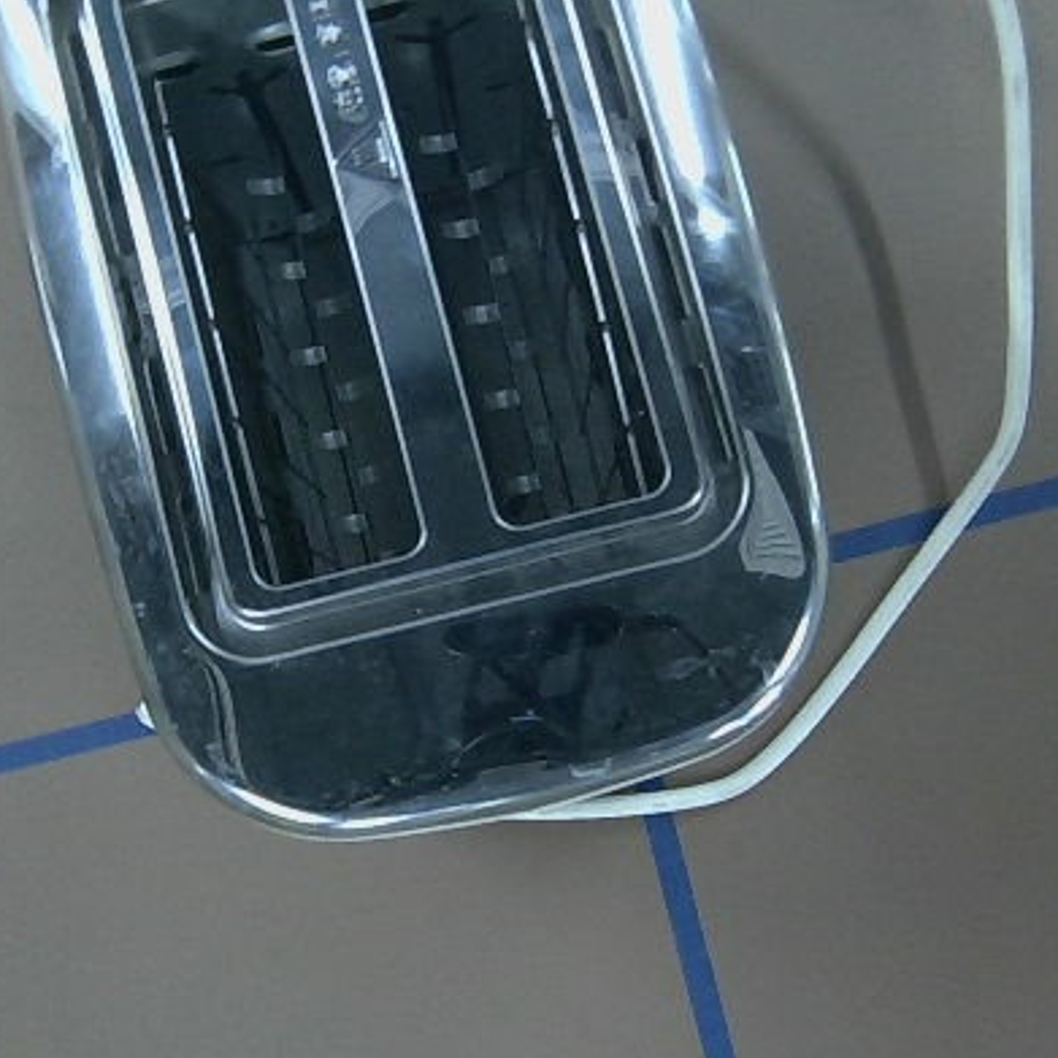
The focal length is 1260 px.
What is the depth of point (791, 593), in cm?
25.9
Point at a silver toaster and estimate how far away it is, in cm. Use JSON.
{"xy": [404, 280], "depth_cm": 26.9}
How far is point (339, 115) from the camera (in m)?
0.27
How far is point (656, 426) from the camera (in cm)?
26.2
